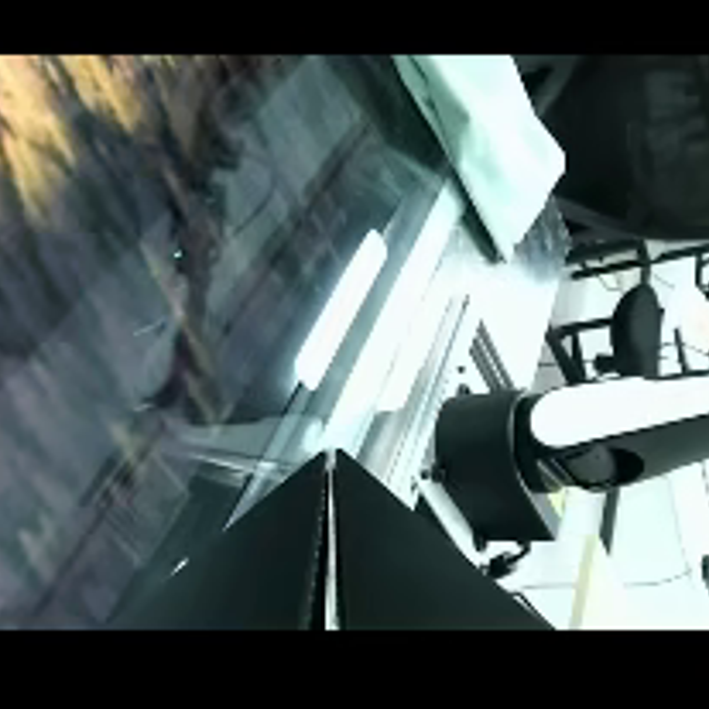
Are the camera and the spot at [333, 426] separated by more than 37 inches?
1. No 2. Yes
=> 1
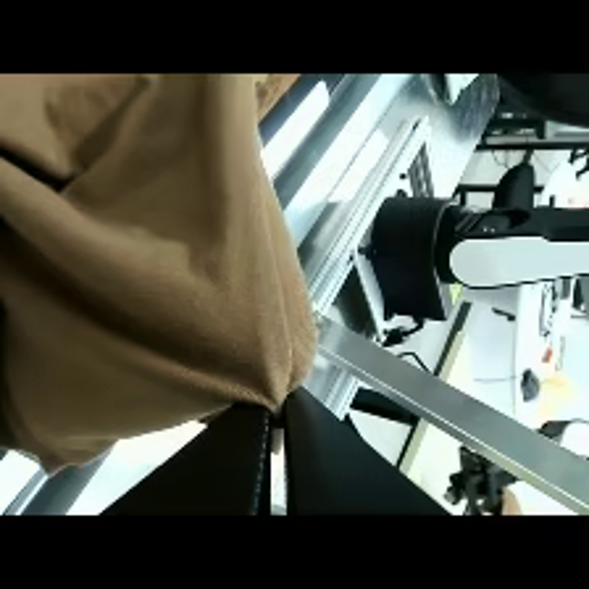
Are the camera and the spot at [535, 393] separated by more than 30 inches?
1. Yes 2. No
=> 1
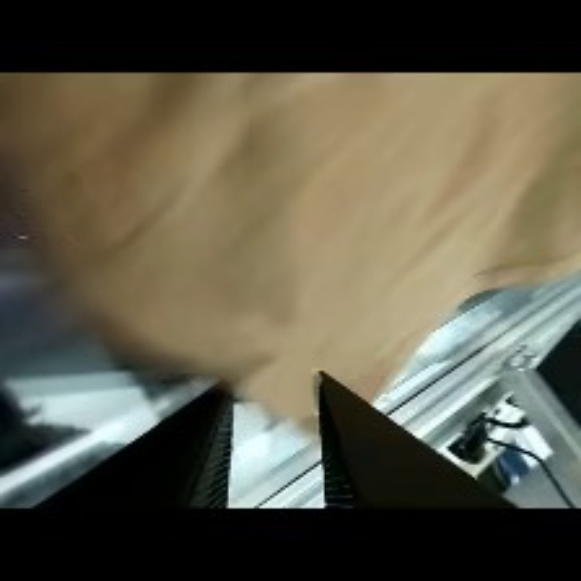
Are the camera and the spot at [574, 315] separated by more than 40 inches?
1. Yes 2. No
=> 2
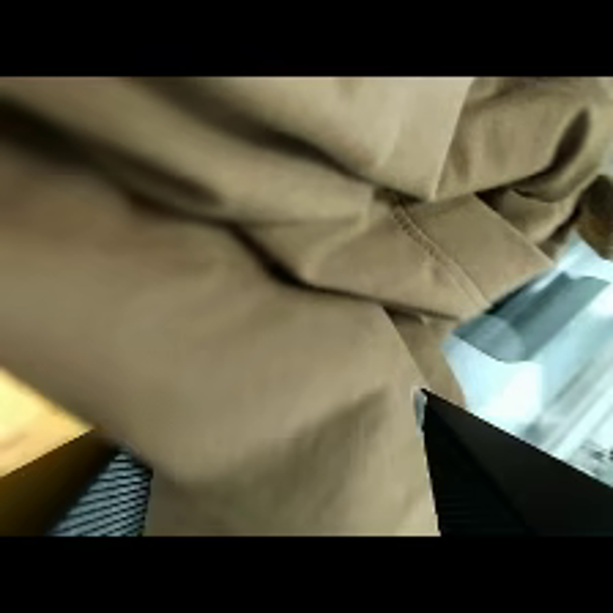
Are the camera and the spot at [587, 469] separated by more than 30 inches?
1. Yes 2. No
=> 2
